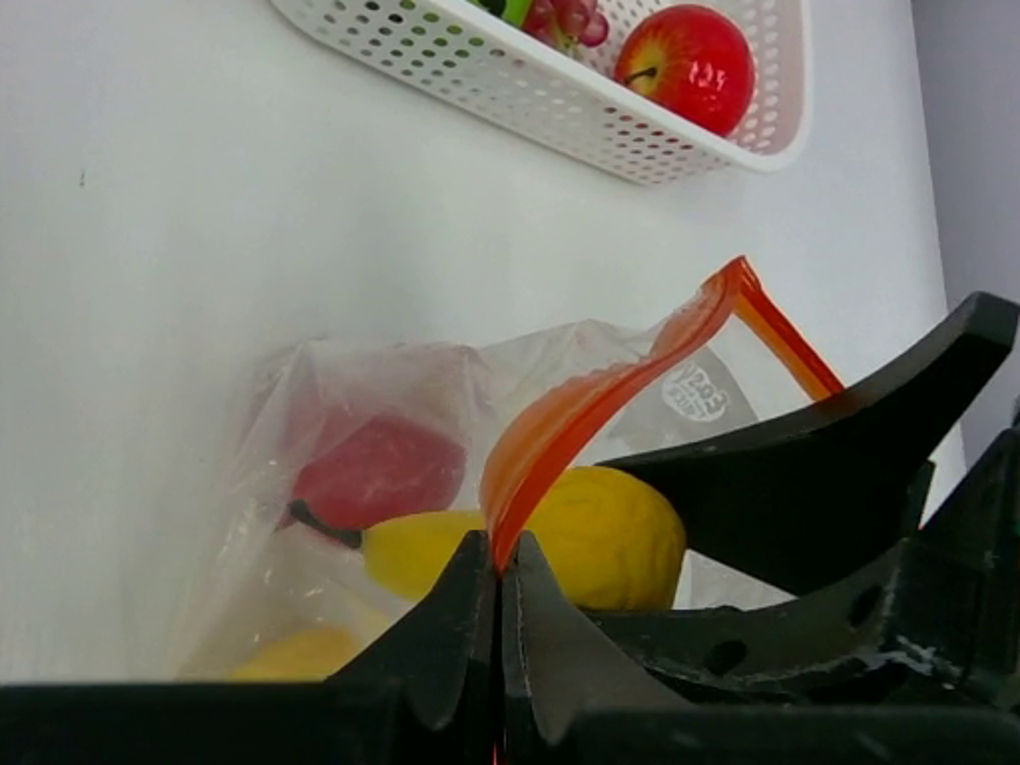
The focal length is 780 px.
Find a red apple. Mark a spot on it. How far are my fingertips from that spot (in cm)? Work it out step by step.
Where the fingertips would meet: at (499, 552), depth: about 14.9 cm
Red apple: at (686, 60), depth: about 43.1 cm
Forward = object depth - fingertip depth = 43.1 - 14.9 = 28.2 cm
Right of the fingertips: about 10.6 cm
Down from the fingertips: about -23.7 cm
Straight-line distance = sqrt(forward^2 + right^2 + down^2) = sqrt(28.2^2 + 10.6^2 + (-23.7)^2) = 38.3 cm
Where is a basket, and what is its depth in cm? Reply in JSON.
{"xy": [397, 22], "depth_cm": 33.4}
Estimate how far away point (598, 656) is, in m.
0.087
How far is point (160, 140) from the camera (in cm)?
31.8
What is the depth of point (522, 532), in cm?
14.4
